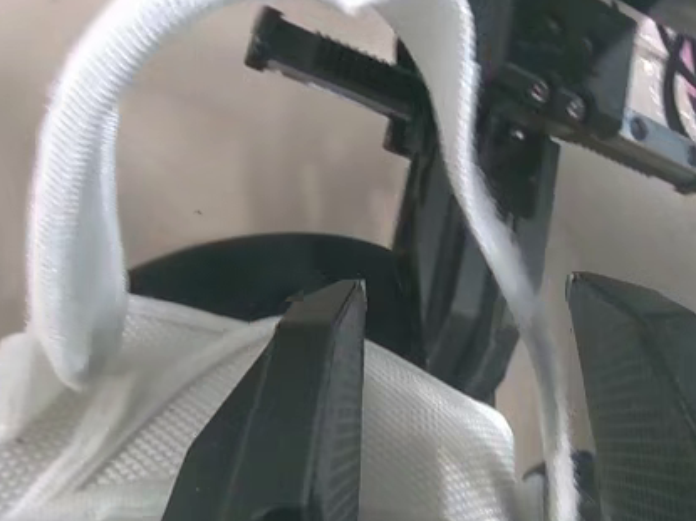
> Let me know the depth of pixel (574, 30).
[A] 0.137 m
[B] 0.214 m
[A] 0.137 m
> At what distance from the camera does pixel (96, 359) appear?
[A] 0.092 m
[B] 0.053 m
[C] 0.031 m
[A] 0.092 m
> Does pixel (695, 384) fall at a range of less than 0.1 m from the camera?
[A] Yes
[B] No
[A] Yes
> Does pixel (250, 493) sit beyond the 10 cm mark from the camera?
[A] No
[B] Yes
[A] No
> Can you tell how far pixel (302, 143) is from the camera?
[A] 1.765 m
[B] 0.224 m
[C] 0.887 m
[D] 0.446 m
[B] 0.224 m
